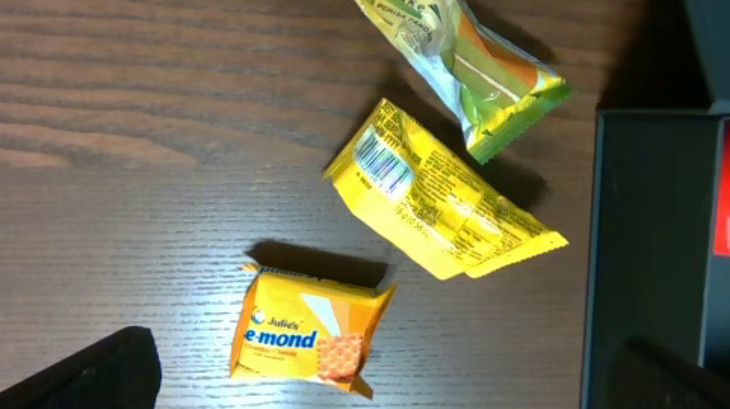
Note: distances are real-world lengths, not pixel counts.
Judging from the image, how far is point (x=452, y=331) from point (x=292, y=344)? A rough figure will do.
9 cm or so.
Estimate the distance between the camera and point (x=578, y=195). A rough figure will do.
Somewhere near 26 cm.
depth of point (x=546, y=307)
A rough figure will do.
It's 27 cm away.
Which is farther from the spot the photo was taken from, point (x=652, y=394) or point (x=496, y=198)?
It would be point (x=496, y=198).
I'd like the distance from the camera to point (x=114, y=311). A rough figure will do.
Somewhere near 25 cm.
How far does the camera sit from point (x=292, y=344)? A rough figure will do.
Depth: 24 cm.
